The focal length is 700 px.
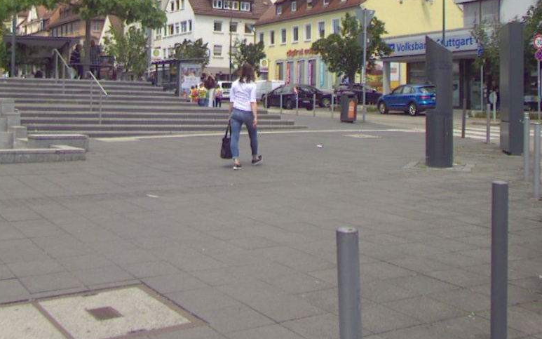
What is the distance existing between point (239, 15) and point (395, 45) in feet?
123

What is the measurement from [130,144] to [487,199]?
801cm

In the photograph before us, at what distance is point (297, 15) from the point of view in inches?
2521

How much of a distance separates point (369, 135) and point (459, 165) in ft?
20.4

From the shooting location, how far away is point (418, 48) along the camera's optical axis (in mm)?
44836

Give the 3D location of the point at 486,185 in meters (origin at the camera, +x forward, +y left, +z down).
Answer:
(10.31, -2.92, 0.17)

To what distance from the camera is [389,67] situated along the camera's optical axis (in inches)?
1887

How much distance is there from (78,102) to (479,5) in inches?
1276

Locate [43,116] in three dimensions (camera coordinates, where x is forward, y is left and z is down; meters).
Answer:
(16.90, 5.73, -1.24)

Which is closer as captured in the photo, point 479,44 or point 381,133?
point 381,133

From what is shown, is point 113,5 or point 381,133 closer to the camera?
point 381,133

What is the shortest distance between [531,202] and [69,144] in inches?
307

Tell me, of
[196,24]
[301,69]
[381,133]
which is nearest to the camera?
[381,133]

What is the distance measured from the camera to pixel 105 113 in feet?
59.7

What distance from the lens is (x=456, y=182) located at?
10552mm

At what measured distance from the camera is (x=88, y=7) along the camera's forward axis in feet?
68.3

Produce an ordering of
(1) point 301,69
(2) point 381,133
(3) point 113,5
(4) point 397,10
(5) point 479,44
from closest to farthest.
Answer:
(2) point 381,133 → (3) point 113,5 → (5) point 479,44 → (4) point 397,10 → (1) point 301,69

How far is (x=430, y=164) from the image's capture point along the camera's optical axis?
41.2ft

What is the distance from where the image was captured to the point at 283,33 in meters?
67.0

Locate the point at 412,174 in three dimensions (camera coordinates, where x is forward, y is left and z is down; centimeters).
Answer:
(1130, -213, 4)

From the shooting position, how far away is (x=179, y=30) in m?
77.0

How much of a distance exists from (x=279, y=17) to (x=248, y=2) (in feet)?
42.5
